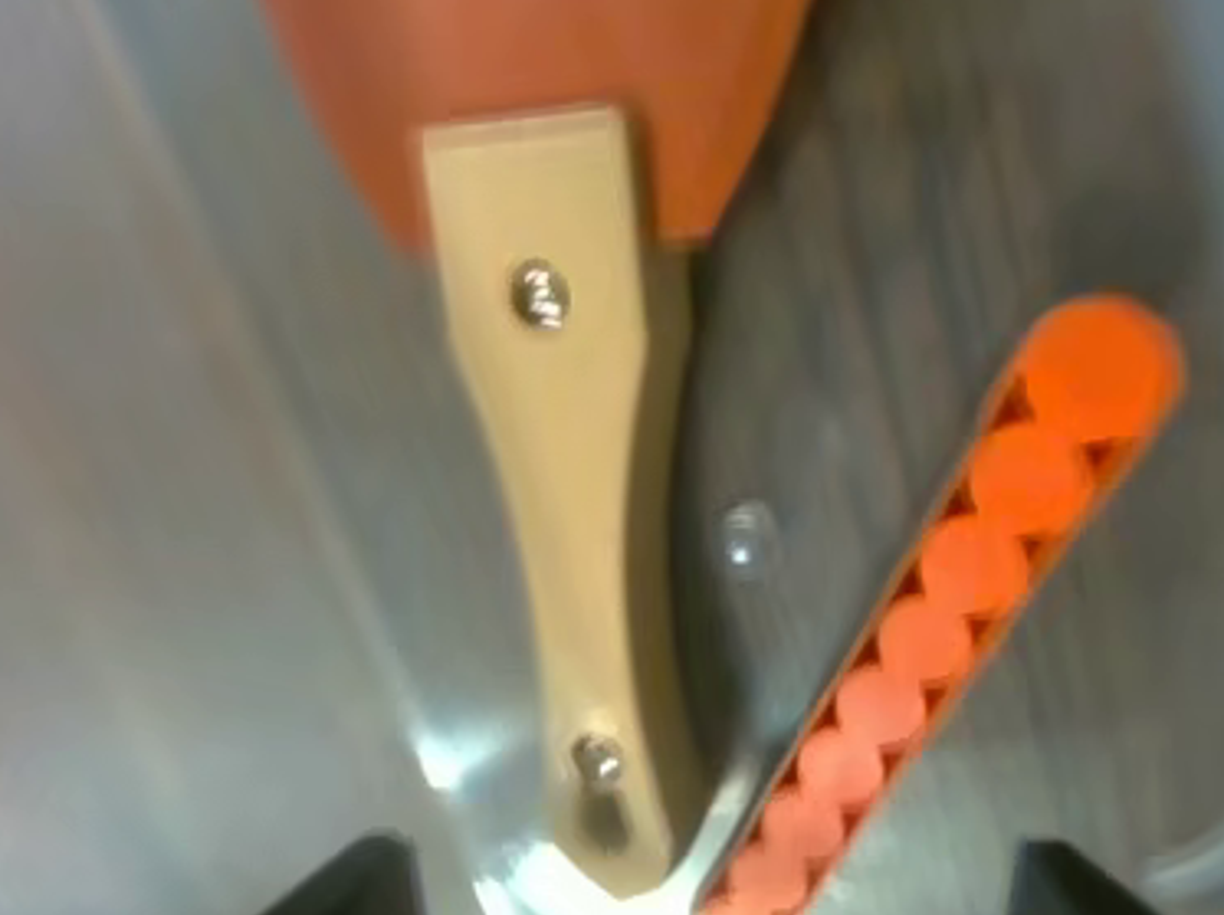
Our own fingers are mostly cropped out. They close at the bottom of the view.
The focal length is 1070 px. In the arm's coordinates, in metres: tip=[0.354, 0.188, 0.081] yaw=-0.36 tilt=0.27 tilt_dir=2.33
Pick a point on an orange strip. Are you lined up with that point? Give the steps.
Orange strip: pixel (943, 621)
Going straight down, the gripper lands at: (835, 551)
Gap right in the image ≈ 0.019 m
Gap up in the image ≈ 0.001 m
Image right, in the arm's axes = (cos(yaw), sin(yaw)) = (cos(-0.36), sin(-0.36)) = (0.936, -0.352)
Image up, in the arm's axes = (-sin(yaw), cos(yaw)) = (0.352, 0.936)
Move = gap right × image right + gap up × image up = 0.019 × (0.936, -0.352) + 0.001 × (0.352, 0.936) = (0.018, -0.006) m
Target = tip + move = (0.354, 0.188) + (0.018, -0.006) = (0.372, 0.182) m
Distance to move = √(0.018² + (-0.006)²) = 0.019 m
Lined up (within 0.02 m)? 0.019 < 0.02, so yes
